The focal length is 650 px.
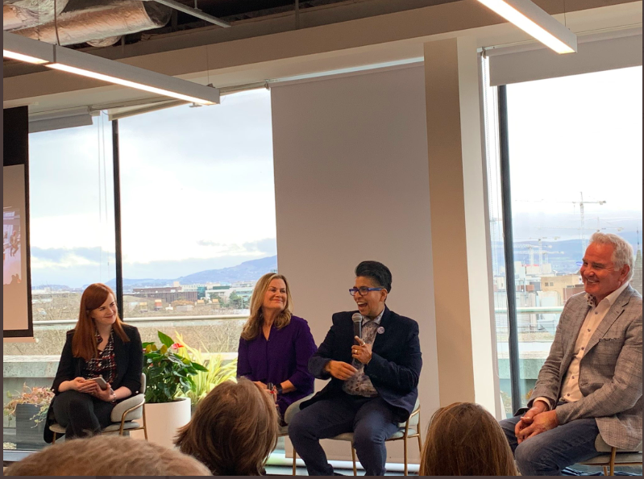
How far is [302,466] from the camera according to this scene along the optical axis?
5.44 meters

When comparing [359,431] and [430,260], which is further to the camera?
[430,260]

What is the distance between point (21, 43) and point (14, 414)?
4337 mm

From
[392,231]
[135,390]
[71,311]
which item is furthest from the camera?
[71,311]

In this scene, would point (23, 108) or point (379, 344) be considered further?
point (23, 108)

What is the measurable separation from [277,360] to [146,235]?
8.42ft

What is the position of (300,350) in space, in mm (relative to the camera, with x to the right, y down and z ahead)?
(-145, 740, 4371)

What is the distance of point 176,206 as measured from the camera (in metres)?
6.23

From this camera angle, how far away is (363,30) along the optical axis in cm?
463

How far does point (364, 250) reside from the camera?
17.6 ft

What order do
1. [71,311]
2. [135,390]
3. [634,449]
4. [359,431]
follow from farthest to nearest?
[71,311] → [135,390] → [359,431] → [634,449]

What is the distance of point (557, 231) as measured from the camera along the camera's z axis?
4.93 meters

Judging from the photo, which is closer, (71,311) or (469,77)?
(469,77)

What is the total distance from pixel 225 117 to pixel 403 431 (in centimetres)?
348

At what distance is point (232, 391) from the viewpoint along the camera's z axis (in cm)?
186

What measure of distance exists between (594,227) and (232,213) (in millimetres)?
3101

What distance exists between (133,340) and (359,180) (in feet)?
7.22

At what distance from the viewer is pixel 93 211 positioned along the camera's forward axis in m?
6.50

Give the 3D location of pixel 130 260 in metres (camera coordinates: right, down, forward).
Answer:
(-1.87, 0.21, 6.41)

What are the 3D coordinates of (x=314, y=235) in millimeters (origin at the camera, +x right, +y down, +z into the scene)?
(-61, -31, 5539)

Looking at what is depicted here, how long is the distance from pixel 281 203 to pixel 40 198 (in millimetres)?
2691

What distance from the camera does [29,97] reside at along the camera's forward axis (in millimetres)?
5820

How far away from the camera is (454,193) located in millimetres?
4422
